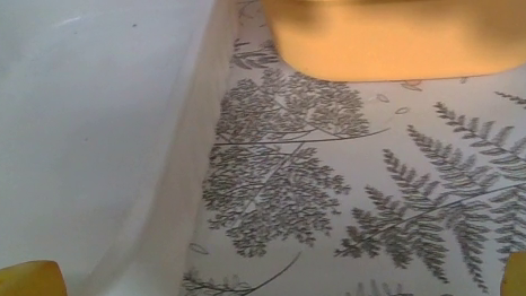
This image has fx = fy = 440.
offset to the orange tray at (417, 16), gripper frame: 5.6 centimetres right, 3.1 centimetres up and 11.1 centimetres forward
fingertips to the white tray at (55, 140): 18.6 centimetres
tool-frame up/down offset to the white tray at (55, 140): 4.1 centimetres down
